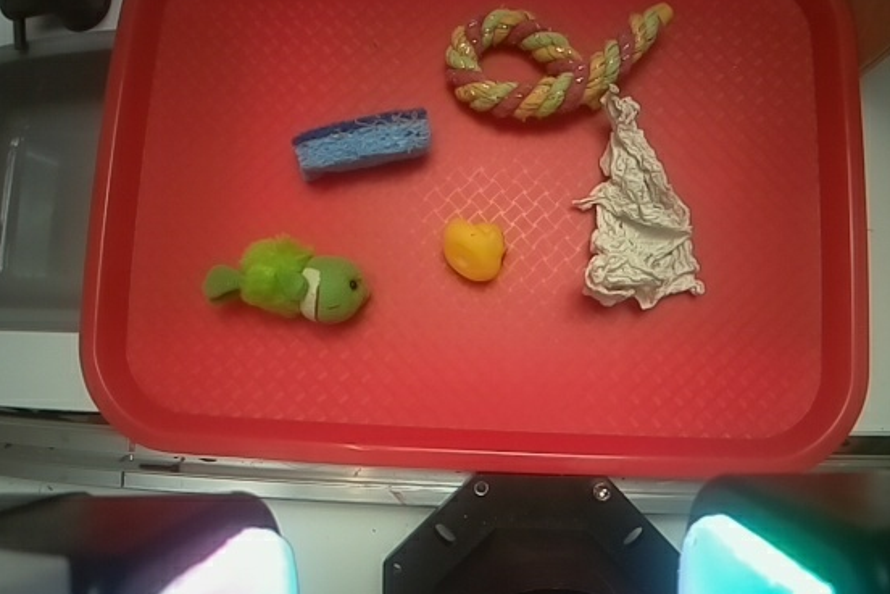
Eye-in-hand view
Q1. Suppose the green animal gets nudged to the left in the picture; would it end up more centred?
A1. no

Q2. Pushed sideways the long way to the frame's border, which border does the green animal hit, right or left?
A2. right

